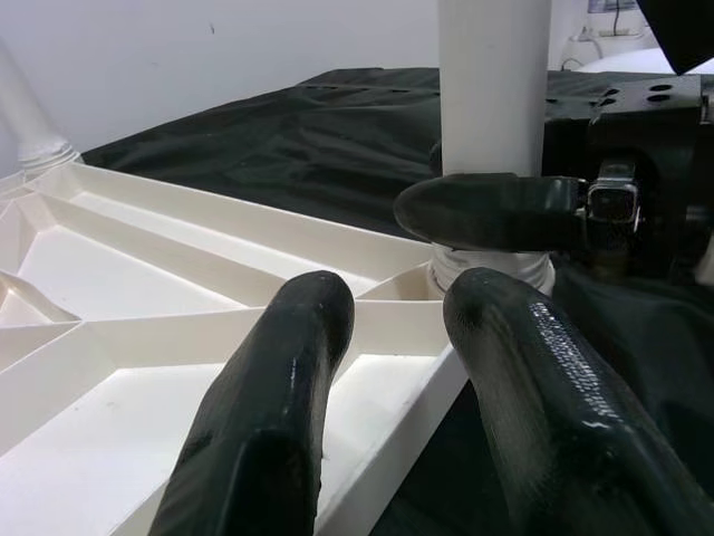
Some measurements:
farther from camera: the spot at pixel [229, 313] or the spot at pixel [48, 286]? the spot at pixel [48, 286]
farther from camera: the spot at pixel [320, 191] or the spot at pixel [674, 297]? the spot at pixel [320, 191]
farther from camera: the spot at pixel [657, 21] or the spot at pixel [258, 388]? the spot at pixel [657, 21]
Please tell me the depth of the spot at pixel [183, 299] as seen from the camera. 25.5 centimetres
